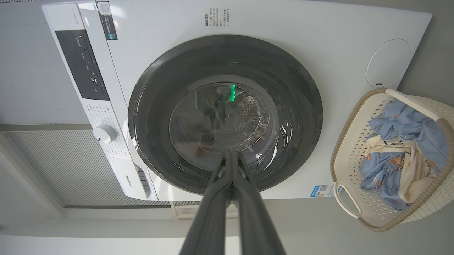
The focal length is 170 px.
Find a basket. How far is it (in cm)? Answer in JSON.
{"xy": [378, 216], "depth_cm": 37.4}
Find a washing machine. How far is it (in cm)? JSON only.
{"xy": [207, 77], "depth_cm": 36.5}
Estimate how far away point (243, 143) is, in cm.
52.6
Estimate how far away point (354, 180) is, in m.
0.459
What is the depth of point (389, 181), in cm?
40.8
